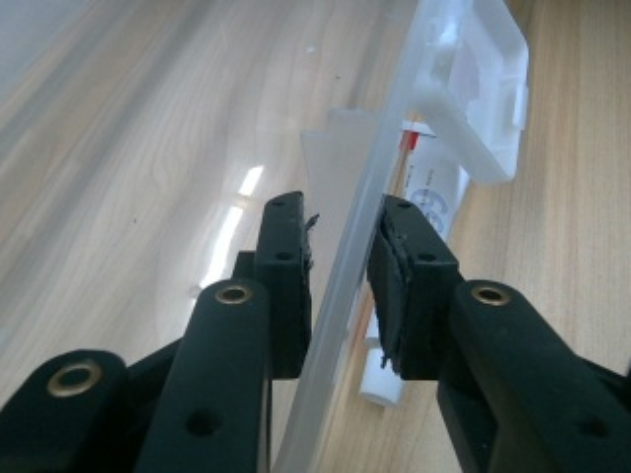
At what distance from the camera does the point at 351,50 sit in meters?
0.257

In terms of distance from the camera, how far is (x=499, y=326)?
0.218 ft

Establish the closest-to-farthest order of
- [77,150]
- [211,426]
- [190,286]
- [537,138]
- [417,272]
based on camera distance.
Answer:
[211,426] < [417,272] < [190,286] < [537,138] < [77,150]

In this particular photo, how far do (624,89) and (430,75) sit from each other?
160 millimetres

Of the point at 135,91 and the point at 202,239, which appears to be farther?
the point at 135,91

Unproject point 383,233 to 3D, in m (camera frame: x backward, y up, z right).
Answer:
(-0.098, 0.001, 0.015)

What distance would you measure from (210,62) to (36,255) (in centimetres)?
14.8

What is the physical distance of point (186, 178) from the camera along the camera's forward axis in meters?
0.219

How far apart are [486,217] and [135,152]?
0.182 metres

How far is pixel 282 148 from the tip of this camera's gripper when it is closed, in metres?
0.124

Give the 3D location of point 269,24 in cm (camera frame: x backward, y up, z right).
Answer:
(-27.6, 13.7, -3.0)

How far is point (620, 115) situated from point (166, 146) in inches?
9.24

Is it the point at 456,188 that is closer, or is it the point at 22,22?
the point at 456,188

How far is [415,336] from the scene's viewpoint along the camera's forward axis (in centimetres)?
8.2

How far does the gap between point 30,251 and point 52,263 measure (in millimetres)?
15

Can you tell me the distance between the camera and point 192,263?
0.194 metres

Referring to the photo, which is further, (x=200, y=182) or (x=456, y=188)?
(x=200, y=182)

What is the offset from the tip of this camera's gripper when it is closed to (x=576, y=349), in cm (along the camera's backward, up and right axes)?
(-5.0, -4.1, 9.1)

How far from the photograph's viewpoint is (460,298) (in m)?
0.074

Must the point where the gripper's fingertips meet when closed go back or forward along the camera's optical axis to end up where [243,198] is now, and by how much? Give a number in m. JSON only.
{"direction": "forward", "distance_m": 0.098}

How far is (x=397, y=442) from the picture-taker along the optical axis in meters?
0.152

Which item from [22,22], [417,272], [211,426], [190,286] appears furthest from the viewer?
[22,22]

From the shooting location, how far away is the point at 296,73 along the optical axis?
25.1 centimetres

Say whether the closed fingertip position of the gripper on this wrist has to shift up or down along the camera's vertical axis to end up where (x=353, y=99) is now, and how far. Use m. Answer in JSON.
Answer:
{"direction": "up", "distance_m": 0.078}

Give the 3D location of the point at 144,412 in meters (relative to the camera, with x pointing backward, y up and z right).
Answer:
(-0.063, -0.026, -0.025)

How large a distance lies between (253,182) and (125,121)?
0.092 metres

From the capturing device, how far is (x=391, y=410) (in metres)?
0.157
